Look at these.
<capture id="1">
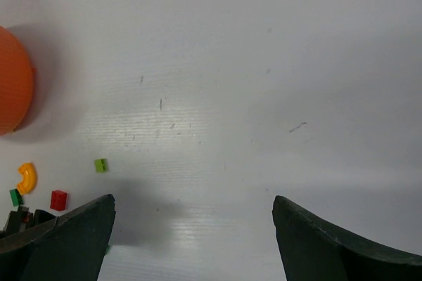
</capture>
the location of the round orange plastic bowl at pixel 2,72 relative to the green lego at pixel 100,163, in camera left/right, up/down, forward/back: 9.2 cm left, 9.8 cm up and 4.0 cm back
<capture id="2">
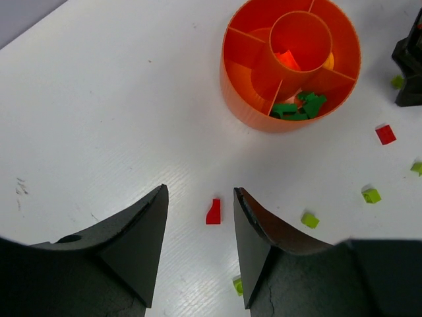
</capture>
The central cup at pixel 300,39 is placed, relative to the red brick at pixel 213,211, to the right in this shot.
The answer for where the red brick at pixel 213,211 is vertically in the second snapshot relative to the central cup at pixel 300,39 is down.
